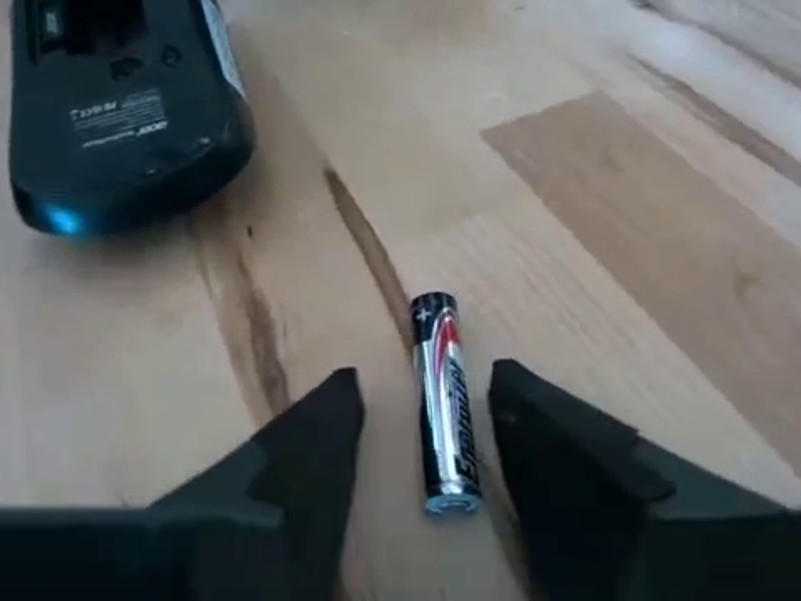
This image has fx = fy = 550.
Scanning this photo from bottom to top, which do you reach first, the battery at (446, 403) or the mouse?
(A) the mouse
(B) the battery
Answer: (B) the battery
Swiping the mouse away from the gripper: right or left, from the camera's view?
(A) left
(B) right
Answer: (A) left
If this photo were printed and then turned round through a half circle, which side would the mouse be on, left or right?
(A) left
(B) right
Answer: (B) right
